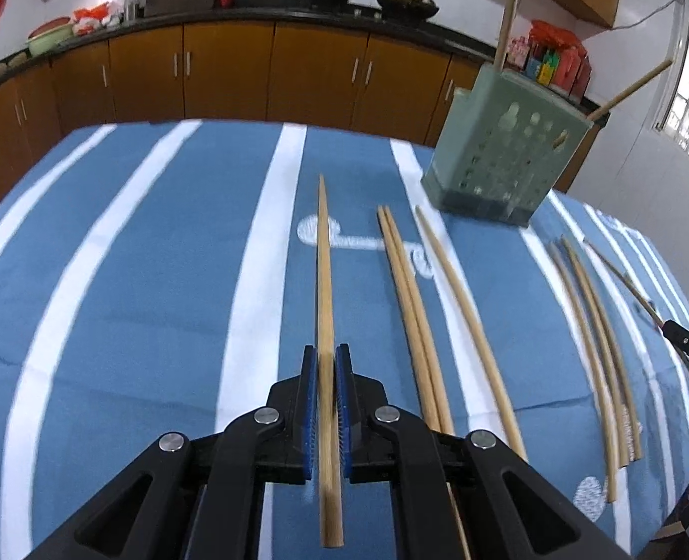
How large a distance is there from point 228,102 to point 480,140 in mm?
1258

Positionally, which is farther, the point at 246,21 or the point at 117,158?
the point at 246,21

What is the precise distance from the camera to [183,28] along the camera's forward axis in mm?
797

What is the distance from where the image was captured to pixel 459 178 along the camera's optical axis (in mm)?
252

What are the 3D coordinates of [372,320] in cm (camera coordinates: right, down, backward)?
(1.7, 2.4, -18.1)

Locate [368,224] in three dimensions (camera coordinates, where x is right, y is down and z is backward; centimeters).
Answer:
(1.9, -4.3, -23.9)

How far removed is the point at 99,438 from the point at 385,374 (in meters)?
0.153

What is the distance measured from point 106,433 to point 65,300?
3.76 inches

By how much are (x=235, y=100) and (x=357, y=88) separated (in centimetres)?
52.4

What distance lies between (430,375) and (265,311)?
0.099 m

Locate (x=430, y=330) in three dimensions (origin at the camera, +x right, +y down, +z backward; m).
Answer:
(0.054, 0.031, -0.186)

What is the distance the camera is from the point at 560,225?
0.337 metres

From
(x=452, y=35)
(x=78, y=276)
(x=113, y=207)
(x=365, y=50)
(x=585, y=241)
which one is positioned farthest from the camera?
(x=452, y=35)

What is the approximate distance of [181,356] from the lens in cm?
14.0

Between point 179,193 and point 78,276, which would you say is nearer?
point 78,276

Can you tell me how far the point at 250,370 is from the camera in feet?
0.476

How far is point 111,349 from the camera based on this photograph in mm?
130

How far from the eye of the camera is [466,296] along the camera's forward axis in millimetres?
206

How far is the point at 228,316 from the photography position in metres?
0.162

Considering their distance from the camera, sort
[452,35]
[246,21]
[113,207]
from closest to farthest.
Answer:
[113,207]
[246,21]
[452,35]

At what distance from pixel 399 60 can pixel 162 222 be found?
1.284 meters

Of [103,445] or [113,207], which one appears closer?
[103,445]

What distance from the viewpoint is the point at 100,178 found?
8.59 inches
